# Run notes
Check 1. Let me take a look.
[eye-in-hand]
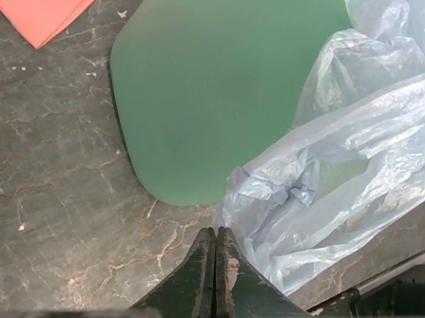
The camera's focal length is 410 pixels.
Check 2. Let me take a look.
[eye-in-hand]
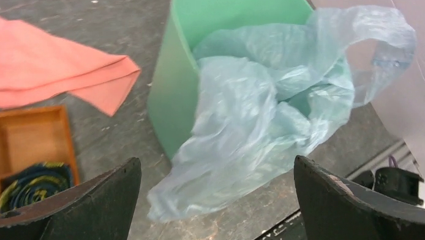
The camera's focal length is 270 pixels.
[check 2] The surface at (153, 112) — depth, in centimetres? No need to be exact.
44

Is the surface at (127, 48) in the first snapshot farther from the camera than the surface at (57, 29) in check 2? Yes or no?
no

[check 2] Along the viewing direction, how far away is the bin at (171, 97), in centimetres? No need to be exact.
34

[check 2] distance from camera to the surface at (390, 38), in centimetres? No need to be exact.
30

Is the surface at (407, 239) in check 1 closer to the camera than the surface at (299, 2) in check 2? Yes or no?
no

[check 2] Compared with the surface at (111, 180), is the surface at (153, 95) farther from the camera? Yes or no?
yes

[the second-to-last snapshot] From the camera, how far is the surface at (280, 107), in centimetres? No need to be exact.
21

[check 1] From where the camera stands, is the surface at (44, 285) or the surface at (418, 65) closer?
surface at (418, 65)

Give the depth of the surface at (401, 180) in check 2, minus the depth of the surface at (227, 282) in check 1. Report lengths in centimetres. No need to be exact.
39

